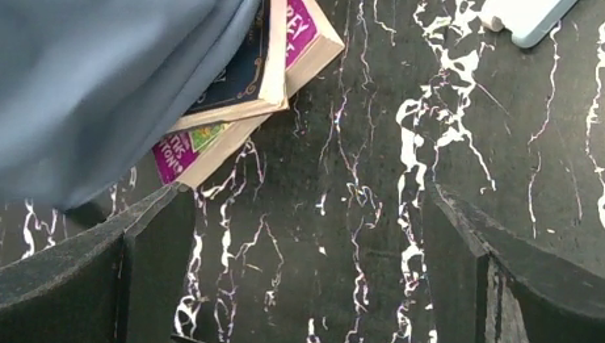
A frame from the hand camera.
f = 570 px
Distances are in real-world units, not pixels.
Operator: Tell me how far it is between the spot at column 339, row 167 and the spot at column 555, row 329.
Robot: Approximately 37.7 cm.
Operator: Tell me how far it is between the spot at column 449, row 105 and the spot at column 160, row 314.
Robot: Approximately 30.7 cm.
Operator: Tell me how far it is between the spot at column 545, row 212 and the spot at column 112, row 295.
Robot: Approximately 31.3 cm.
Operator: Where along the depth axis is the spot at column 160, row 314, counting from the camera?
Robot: Looks like 12.6 cm.
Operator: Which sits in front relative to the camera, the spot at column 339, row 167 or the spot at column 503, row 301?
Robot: The nearer one is the spot at column 503, row 301.
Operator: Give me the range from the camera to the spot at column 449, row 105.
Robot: Close to 39.1 cm.
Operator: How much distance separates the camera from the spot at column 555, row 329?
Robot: I'd say 6.3 cm.
